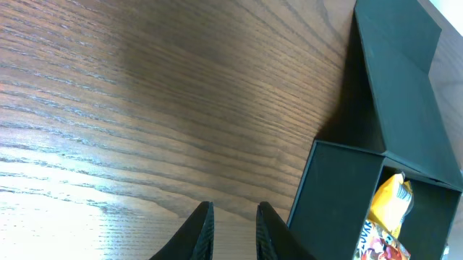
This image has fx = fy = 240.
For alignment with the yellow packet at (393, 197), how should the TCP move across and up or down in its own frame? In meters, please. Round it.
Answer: right by 0.19 meters / down by 0.12 meters
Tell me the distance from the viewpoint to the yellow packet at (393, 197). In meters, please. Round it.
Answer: 0.28 meters
